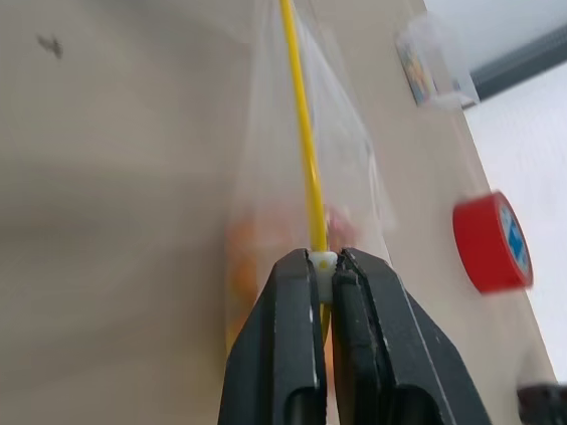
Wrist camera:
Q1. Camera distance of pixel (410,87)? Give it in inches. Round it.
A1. 18 inches

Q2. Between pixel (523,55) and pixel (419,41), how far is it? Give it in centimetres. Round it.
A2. 46 centimetres

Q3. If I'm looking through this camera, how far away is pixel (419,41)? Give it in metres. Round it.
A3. 0.44 metres

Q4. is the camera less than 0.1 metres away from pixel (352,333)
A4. yes

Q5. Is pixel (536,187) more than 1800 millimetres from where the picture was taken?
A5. no

